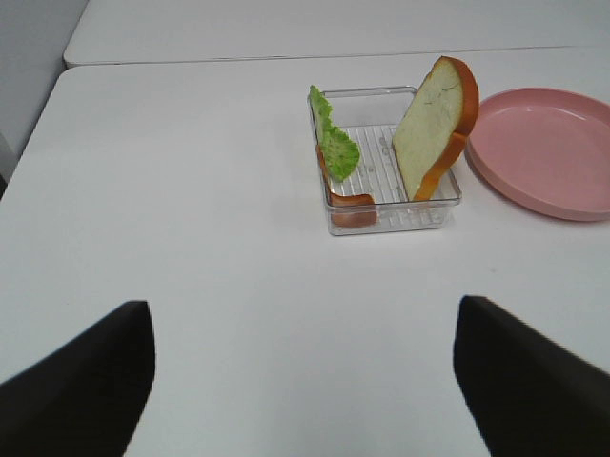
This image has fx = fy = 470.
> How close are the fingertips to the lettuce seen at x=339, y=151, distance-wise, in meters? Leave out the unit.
0.429
